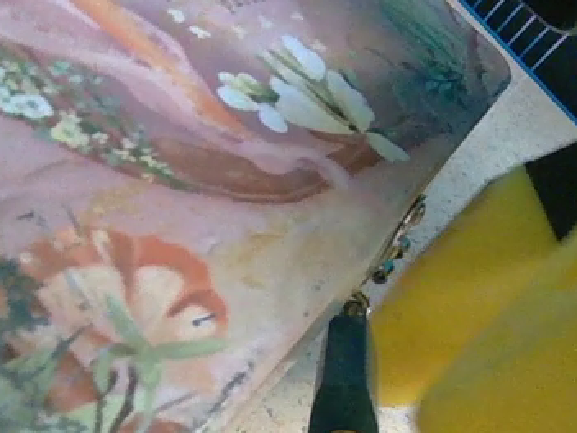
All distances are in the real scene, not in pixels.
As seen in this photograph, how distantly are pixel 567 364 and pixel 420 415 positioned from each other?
2.0 cm

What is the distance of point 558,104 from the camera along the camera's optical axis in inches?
24.43

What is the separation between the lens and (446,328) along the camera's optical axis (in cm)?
14.1

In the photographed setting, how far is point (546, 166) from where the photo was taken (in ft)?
0.477

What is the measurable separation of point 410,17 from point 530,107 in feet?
1.297

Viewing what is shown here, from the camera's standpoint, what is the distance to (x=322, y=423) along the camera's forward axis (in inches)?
3.69

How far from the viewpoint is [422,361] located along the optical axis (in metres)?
0.140

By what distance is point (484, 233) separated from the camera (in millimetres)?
144

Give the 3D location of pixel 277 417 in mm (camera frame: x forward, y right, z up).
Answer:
(171, -3, -55)

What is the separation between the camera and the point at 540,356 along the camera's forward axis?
0.062 m

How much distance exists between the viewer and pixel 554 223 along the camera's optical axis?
0.471ft

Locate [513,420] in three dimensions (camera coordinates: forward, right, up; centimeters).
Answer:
(6.6, 2.4, -2.2)

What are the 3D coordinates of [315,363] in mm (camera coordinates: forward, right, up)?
(193, 8, -45)

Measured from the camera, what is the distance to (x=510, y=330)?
0.070 metres
